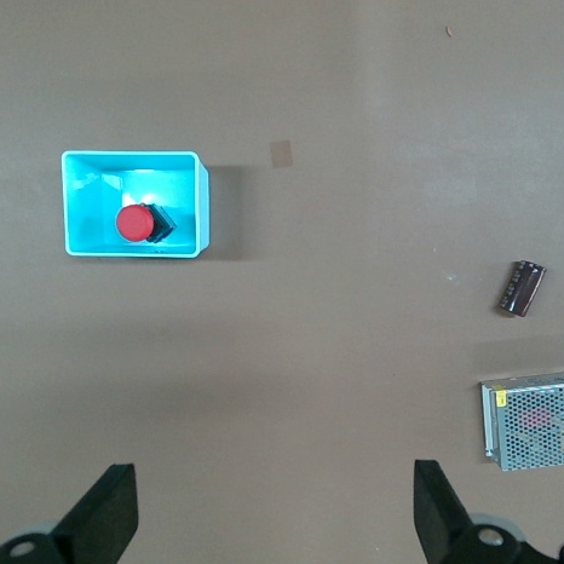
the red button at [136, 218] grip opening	0.037 m.
